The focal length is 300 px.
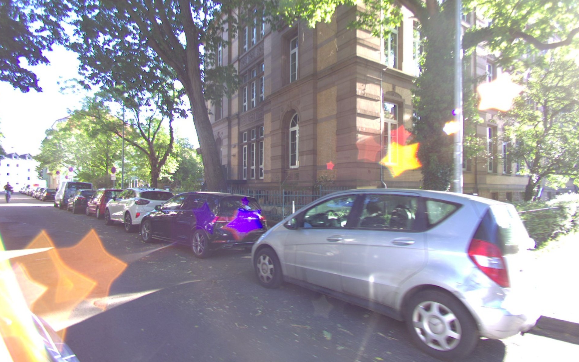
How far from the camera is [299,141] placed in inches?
615

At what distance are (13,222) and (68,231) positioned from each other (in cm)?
466

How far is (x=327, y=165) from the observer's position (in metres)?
14.2

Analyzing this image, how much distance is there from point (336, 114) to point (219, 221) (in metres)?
9.00

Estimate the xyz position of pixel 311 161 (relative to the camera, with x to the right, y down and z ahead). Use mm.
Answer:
(1089, -934, 14798)

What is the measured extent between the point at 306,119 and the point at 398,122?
444cm

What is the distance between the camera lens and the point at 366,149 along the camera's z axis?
12.9m

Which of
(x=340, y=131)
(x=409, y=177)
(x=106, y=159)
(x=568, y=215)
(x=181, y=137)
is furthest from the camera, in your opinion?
(x=181, y=137)

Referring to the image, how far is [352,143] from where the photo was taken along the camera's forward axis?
12.9 metres

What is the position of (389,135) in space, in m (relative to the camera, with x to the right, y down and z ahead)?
(4.71, -2.09, 14.39)

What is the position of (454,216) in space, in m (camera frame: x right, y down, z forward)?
(1.61, 0.34, 2.99)

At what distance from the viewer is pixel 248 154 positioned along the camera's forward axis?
21.5 meters

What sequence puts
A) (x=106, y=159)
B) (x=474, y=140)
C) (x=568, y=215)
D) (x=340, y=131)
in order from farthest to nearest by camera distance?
(x=106, y=159)
(x=340, y=131)
(x=474, y=140)
(x=568, y=215)

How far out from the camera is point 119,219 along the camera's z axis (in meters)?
10.9

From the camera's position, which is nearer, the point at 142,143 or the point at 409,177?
the point at 409,177

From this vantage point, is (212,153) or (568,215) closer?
(568,215)

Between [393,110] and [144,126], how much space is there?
2400cm

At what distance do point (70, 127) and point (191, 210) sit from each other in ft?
144

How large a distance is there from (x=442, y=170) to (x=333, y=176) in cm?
538

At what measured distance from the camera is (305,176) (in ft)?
49.9

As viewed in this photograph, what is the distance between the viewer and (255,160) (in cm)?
2112

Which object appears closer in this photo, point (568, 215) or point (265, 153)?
point (568, 215)

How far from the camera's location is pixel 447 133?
9288 millimetres
